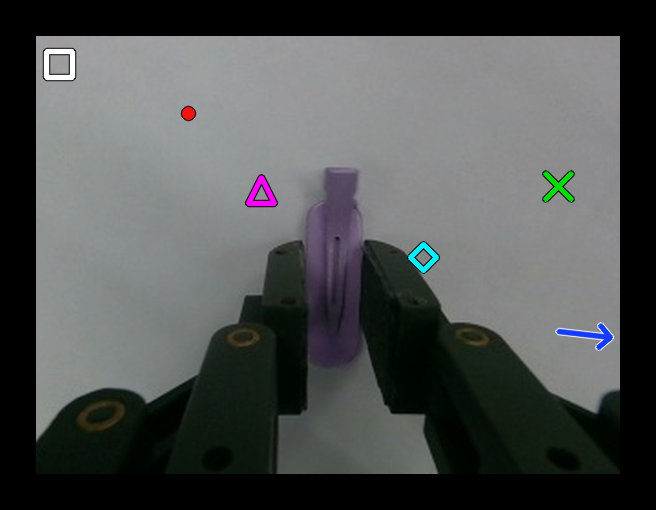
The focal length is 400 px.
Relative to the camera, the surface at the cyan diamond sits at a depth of 113 millimeters.
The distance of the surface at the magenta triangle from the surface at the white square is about 68 millimeters.
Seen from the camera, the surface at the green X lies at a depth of 115 millimeters.
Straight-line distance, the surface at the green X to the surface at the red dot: 106 millimeters.
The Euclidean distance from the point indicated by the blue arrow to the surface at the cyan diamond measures 57 millimeters.
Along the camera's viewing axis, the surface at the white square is 106 millimeters out.
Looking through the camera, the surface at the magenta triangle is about 110 millimeters away.
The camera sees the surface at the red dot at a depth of 109 millimeters.
